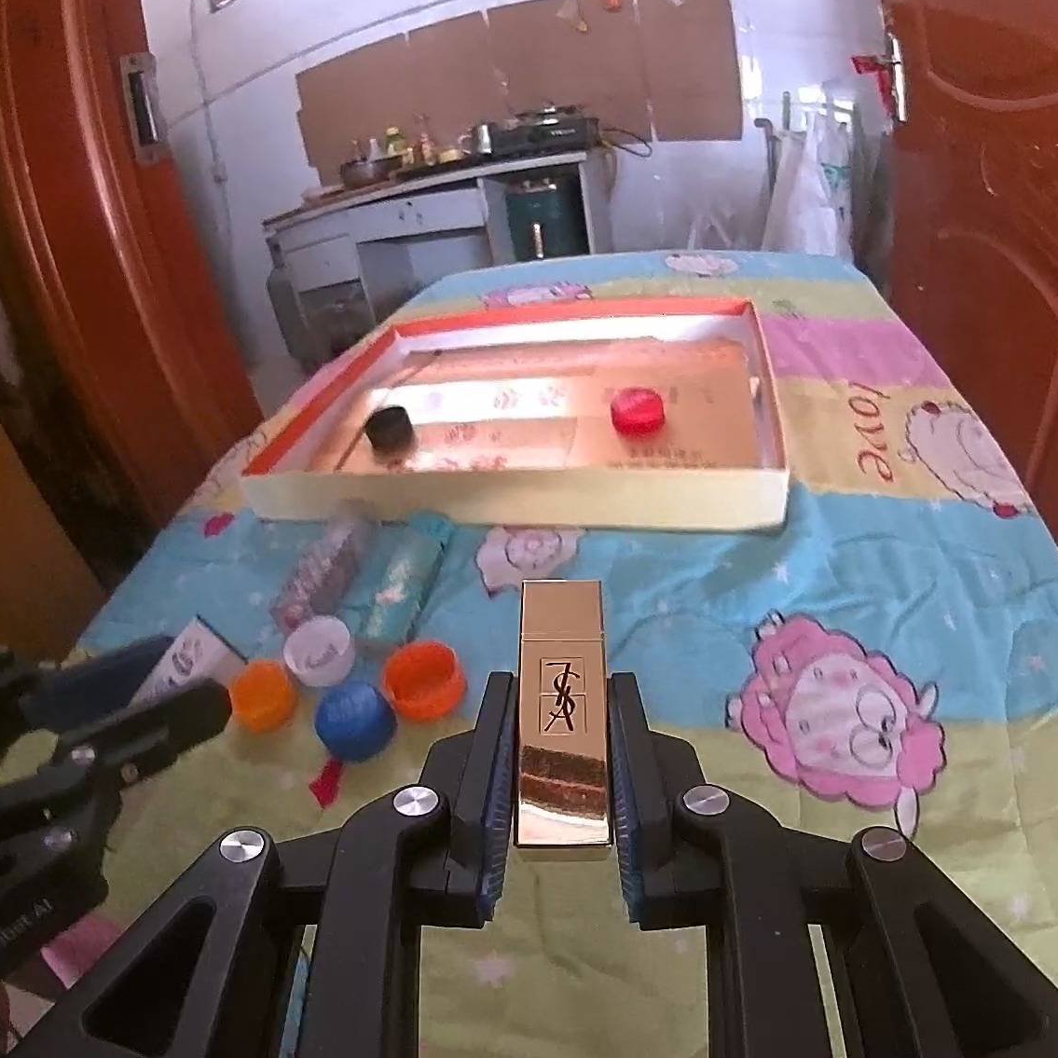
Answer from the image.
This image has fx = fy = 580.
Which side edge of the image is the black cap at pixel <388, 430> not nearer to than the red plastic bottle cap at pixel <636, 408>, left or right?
right
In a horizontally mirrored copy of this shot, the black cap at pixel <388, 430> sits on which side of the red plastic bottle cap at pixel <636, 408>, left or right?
right
